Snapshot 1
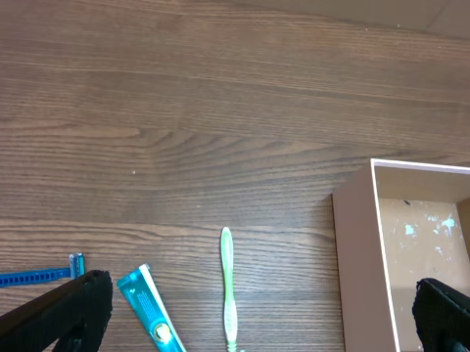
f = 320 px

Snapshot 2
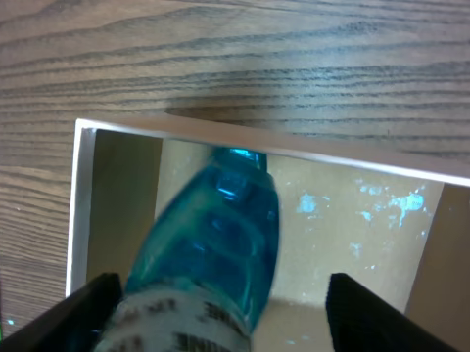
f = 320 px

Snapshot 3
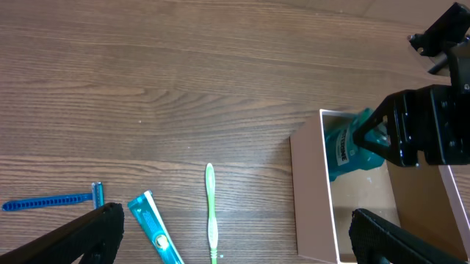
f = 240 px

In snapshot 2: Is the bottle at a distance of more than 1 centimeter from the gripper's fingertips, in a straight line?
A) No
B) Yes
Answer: B)
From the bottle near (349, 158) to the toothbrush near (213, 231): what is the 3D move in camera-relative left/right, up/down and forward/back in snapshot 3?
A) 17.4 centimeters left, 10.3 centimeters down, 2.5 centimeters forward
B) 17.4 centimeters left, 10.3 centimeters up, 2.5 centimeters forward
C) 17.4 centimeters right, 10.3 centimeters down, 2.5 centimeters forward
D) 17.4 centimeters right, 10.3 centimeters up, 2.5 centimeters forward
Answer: A)
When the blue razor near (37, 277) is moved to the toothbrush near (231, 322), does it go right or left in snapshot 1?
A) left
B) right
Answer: B)
